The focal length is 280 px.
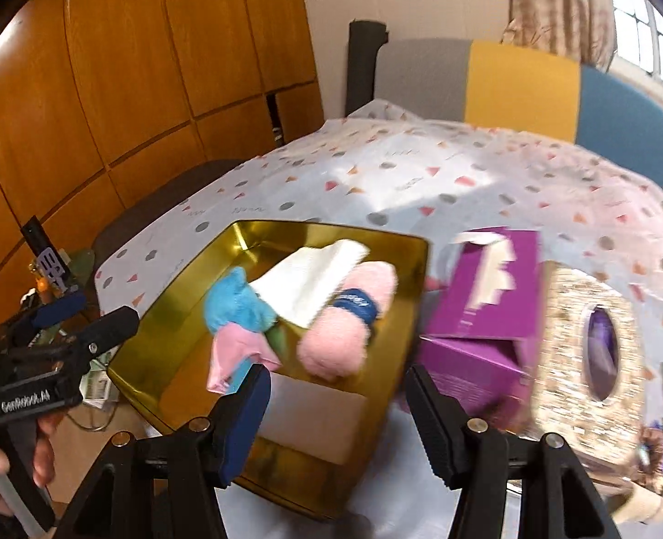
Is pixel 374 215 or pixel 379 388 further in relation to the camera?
pixel 374 215

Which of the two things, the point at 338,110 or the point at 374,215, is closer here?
the point at 374,215

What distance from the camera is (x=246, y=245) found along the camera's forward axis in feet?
1.355

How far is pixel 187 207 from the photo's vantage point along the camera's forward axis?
24.35 inches

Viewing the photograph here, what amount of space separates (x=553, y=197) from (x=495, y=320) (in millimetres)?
542

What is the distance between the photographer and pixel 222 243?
1.235ft

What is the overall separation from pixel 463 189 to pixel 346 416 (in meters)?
0.444

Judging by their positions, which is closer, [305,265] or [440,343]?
[440,343]

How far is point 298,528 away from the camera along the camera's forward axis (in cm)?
14.4

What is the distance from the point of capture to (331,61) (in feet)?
3.935

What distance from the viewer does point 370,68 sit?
94.7 centimetres

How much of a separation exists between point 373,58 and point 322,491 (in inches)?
51.01

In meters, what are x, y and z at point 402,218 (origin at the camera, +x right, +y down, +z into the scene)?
(0.108, -0.079, 0.418)

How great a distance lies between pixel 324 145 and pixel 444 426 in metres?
0.801

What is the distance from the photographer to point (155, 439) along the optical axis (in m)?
0.063

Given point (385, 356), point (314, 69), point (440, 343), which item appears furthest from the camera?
point (314, 69)

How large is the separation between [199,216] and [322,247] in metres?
0.343

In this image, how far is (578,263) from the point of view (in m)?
0.302

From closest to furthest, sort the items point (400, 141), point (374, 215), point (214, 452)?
point (214, 452), point (374, 215), point (400, 141)

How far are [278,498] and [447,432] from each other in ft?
0.521

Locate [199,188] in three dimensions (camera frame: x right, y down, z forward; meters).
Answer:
(-0.373, -0.236, 0.714)

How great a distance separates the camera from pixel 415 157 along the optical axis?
1.749ft

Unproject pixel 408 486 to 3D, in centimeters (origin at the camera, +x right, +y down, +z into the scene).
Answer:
(5.9, 16.4, 16.1)
